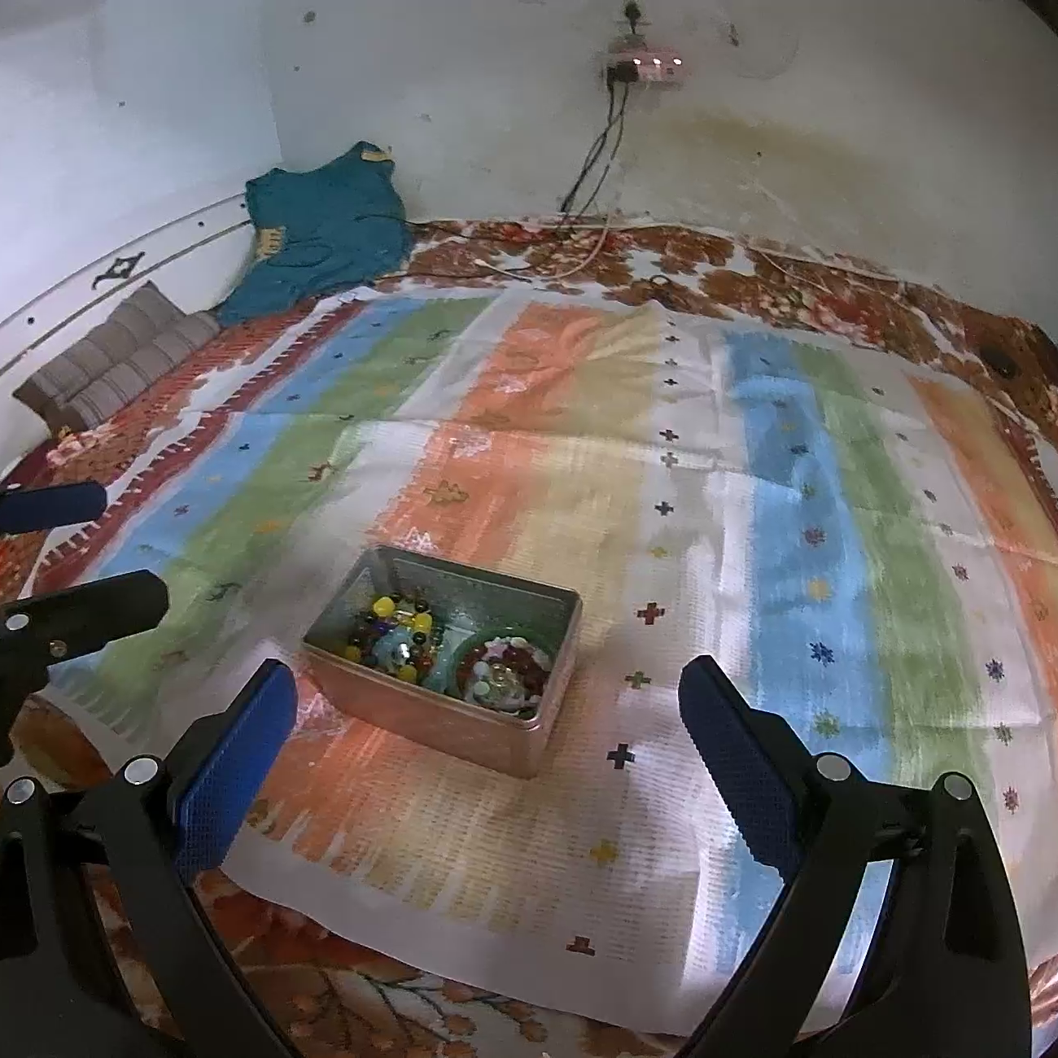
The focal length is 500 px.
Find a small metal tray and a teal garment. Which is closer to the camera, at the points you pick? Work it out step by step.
Small metal tray: pixel (472, 601), depth ~ 32.0 cm
Teal garment: pixel (341, 218), depth ~ 94.6 cm
Compare the depths: 32.0 < 94.6
Answer: small metal tray
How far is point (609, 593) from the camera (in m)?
0.362
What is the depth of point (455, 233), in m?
0.999
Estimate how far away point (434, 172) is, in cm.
99.2
